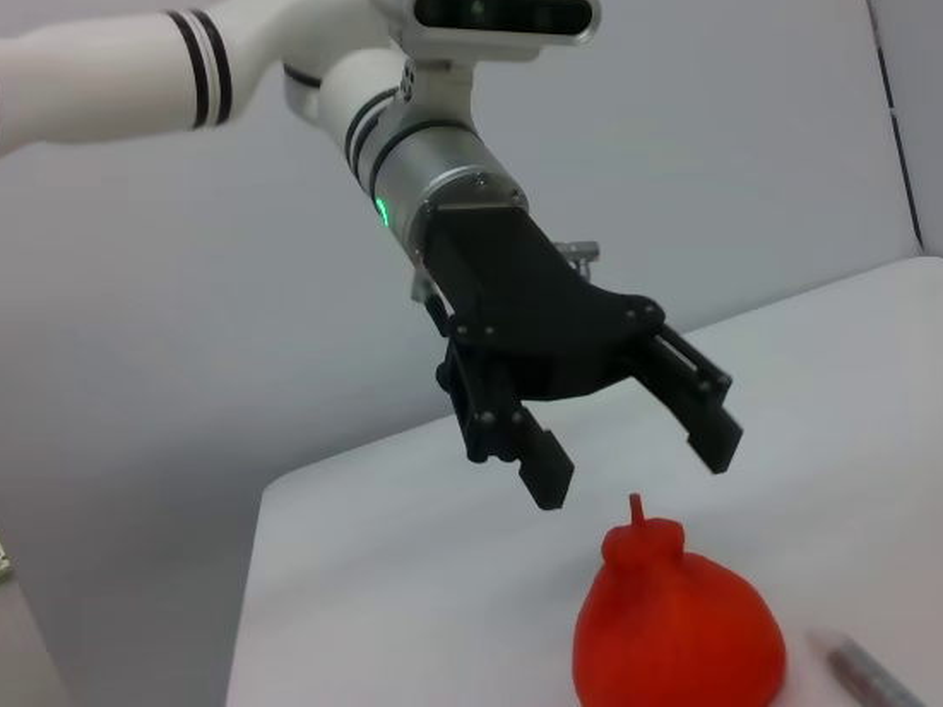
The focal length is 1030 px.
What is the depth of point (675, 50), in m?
0.858
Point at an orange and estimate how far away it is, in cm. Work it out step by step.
Location: (676, 635)
Edge pixels: (584, 600), (764, 600)
Apparent span = 764 - 584 = 180 px
True span ≈ 7.0 cm
Depth = focal length · true span / apparent span = 1030 · 7.0 / 180 = 40.1 cm
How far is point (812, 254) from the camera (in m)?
0.919
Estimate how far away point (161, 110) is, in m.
0.471
